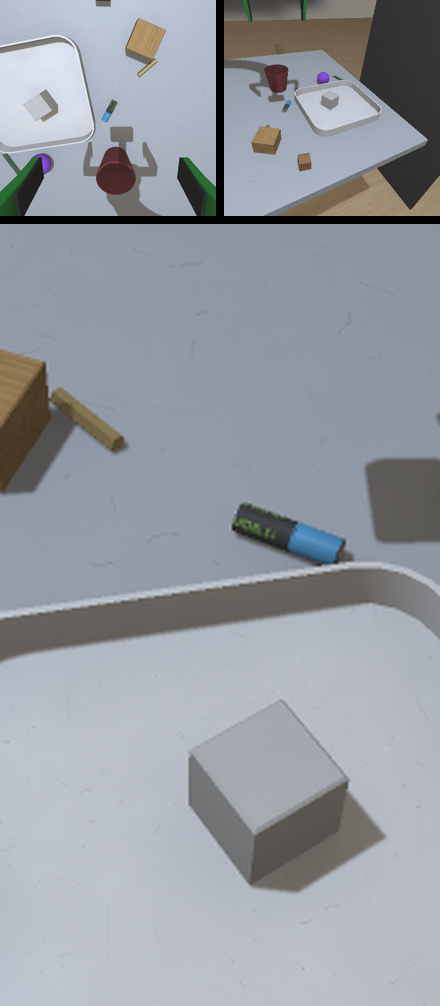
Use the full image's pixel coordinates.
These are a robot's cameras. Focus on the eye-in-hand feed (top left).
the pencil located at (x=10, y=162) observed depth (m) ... 0.465
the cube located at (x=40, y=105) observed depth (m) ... 0.379
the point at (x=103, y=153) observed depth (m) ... 0.459
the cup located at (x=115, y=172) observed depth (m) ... 0.449
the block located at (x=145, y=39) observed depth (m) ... 0.340
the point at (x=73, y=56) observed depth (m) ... 0.388
